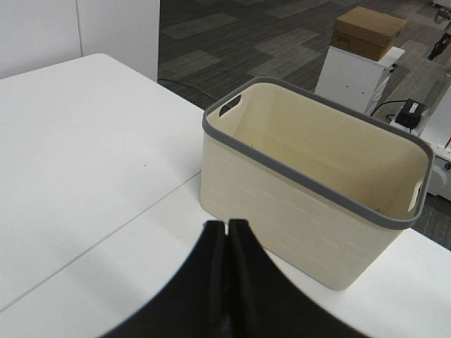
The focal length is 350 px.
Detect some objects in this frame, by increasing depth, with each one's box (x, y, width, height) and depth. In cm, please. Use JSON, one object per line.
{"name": "beige storage bin", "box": [201, 78, 232, 211], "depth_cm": 49.5}
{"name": "white cabinet", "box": [0, 0, 81, 78], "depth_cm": 98.3}
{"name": "white cabinet", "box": [77, 0, 83, 80], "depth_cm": 129.4}
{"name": "white cabinet", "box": [420, 88, 31, 113], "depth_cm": 199.6}
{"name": "brown cardboard box", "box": [330, 6, 76, 55], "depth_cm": 213.6}
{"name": "black power adapter", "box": [395, 99, 30, 31], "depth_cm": 216.6}
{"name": "white cabinet", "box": [315, 46, 89, 69], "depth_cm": 229.1}

